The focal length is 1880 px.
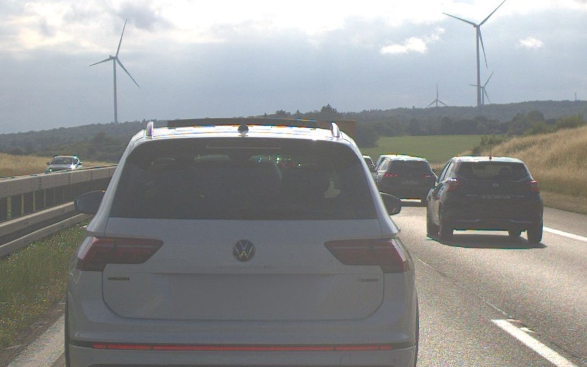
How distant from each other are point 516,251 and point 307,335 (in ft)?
64.4

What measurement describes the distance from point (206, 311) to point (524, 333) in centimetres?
718

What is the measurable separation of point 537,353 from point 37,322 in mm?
4468

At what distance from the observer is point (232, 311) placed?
8954 millimetres

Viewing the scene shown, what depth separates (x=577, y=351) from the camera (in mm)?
14381

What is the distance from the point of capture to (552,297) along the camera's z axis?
64.0ft

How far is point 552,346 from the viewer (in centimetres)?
1474

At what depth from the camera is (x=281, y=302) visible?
8894mm

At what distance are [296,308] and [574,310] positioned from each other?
9.58 metres

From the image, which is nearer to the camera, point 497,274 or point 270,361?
point 270,361

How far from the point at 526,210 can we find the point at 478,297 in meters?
12.0

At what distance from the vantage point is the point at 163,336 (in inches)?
358

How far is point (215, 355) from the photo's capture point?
9.18 meters

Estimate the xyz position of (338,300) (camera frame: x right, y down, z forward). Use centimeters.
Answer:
(22, 55, 893)

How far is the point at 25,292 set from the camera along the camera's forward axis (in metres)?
16.5

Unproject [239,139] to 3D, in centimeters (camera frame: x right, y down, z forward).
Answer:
(-27, -21, 934)

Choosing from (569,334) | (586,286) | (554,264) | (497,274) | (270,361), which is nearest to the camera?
(270,361)

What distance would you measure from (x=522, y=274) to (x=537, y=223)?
8.07 metres

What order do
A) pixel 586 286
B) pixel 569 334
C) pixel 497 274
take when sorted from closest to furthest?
pixel 569 334 → pixel 586 286 → pixel 497 274

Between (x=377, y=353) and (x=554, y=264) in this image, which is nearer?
(x=377, y=353)

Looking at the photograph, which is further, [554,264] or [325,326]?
[554,264]

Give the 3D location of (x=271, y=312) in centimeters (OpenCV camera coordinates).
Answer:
(-10, 61, 895)

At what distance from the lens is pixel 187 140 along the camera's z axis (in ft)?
30.9
